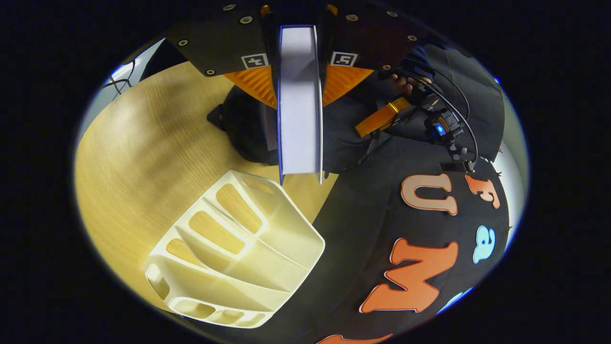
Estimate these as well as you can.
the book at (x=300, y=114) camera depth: 11.8 cm
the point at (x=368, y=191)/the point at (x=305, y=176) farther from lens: the point at (x=368, y=191)
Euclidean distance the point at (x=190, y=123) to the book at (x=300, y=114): 19.7 cm
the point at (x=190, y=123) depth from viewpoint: 18.8 cm
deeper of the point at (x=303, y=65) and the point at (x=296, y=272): the point at (x=296, y=272)
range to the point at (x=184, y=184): 19.8 cm
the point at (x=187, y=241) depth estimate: 19.5 cm
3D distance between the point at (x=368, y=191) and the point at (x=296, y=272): 58.3 cm
